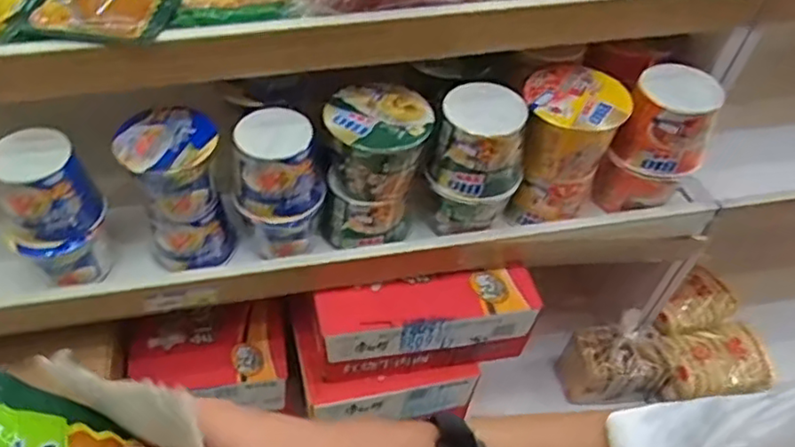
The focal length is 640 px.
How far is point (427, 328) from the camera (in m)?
0.98
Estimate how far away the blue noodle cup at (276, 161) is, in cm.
88.6
